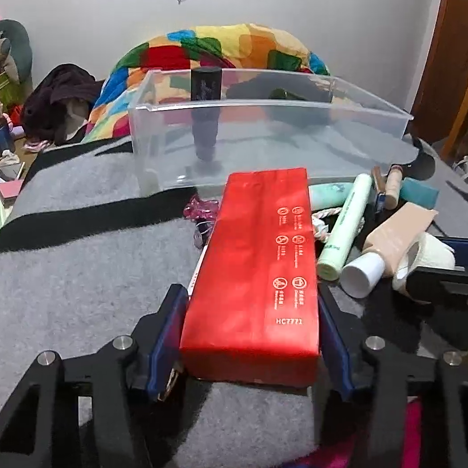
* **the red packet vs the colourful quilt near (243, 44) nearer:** the red packet
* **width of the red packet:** 52 millimetres
